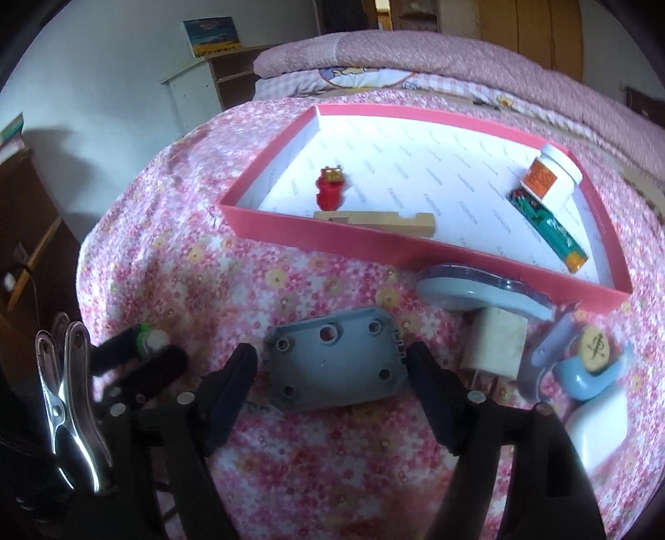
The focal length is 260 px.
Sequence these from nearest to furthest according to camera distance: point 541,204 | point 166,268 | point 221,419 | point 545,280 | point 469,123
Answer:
point 221,419
point 545,280
point 541,204
point 166,268
point 469,123

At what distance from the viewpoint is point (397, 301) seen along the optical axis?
0.439 ft

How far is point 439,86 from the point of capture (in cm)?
50.1

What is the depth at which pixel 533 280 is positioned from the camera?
0.104m

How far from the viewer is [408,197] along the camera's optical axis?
173mm

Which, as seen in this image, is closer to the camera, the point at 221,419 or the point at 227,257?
the point at 221,419

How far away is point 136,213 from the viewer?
0.227 meters

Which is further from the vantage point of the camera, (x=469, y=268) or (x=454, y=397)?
(x=469, y=268)

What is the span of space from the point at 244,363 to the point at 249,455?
51 mm

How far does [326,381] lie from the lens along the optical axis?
111mm

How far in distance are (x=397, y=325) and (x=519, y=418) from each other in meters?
0.077

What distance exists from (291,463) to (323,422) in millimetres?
26

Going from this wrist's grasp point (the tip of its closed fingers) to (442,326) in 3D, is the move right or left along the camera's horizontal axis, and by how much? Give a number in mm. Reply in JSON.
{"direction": "right", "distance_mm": 55}

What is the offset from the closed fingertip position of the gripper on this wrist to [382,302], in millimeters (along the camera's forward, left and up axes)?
(6, -25, 24)

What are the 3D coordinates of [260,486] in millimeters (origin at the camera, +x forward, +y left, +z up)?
(88, 34, -98)

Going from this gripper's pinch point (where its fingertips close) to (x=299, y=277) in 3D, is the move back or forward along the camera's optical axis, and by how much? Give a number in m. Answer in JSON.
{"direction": "forward", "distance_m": 0.023}

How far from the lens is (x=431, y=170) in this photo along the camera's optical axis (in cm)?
18.7

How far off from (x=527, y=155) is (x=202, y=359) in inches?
13.01

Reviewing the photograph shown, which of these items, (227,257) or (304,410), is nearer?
(304,410)

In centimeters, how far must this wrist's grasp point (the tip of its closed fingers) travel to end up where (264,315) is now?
4.5

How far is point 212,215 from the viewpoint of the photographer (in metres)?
0.186

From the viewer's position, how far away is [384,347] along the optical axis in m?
0.115

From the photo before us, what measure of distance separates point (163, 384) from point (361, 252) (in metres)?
0.132

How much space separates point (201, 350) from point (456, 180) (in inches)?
8.69

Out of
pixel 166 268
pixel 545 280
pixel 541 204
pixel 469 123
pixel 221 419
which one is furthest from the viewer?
pixel 469 123

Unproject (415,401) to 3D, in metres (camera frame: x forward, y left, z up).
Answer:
(0.105, -0.038, -0.057)

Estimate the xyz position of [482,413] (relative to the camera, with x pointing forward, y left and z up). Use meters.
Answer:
(0.061, -0.047, -0.042)
